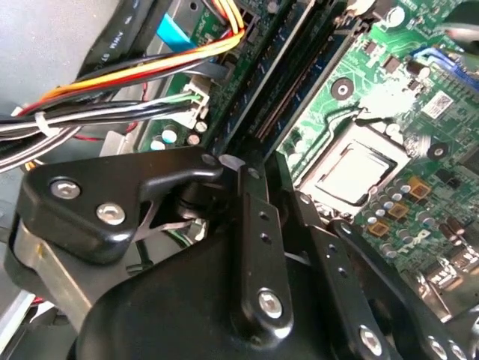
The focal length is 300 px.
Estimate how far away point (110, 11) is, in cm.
14.9
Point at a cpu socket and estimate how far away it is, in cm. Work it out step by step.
Location: (361, 160)
Edge pixels: (319, 203), (385, 136)
Span in pixels = √((385 − 319)² + (203 − 136)²) = 94 px
Real span ≈ 5.5 cm
Distance = focal length × real span / span in pixels = 300 × 5.5 / 94 = 17.6 cm
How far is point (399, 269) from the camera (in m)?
0.235
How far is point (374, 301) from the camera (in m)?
0.099
